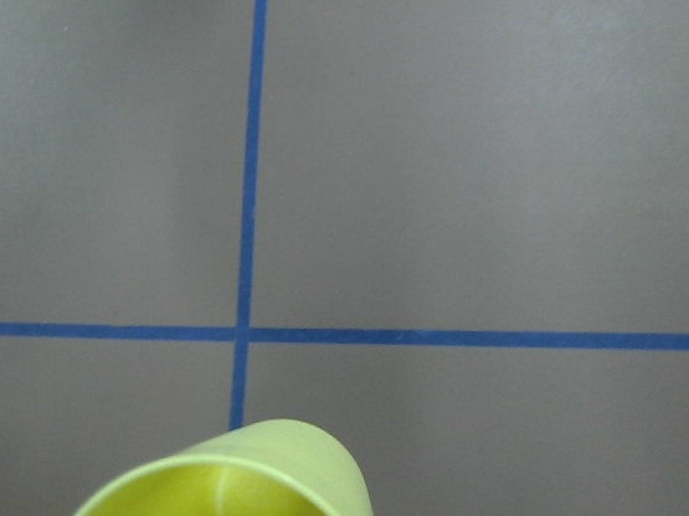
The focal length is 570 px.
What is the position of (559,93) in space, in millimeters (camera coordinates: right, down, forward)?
(143, -110, 384)

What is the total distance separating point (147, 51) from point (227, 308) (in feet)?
0.712

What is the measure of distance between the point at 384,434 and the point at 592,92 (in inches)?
10.29

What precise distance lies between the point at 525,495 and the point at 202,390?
8.48 inches

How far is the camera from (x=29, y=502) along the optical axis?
15.64 inches

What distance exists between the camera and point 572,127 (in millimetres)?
379

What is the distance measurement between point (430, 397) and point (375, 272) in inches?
3.45

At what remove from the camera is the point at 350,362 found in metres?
0.377

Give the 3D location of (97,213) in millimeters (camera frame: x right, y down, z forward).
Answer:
(-187, -33, 427)

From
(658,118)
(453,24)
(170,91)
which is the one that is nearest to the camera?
(658,118)

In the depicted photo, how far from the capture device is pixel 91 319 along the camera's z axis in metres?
0.413

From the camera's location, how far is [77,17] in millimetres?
462

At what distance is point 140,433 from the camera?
0.392 meters

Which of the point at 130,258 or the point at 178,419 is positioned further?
the point at 130,258

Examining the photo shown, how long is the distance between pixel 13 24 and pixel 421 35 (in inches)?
13.56

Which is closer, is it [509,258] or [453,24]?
[509,258]

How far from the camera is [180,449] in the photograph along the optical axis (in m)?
0.386

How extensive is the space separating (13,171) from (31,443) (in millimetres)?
210

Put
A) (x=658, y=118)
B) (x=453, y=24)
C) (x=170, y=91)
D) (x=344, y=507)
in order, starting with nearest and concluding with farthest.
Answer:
(x=344, y=507), (x=658, y=118), (x=453, y=24), (x=170, y=91)

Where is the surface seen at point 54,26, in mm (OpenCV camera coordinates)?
(-241, -192, 464)

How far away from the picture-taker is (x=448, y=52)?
1.319 feet

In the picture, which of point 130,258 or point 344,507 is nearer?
point 344,507

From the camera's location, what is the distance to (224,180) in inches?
16.32
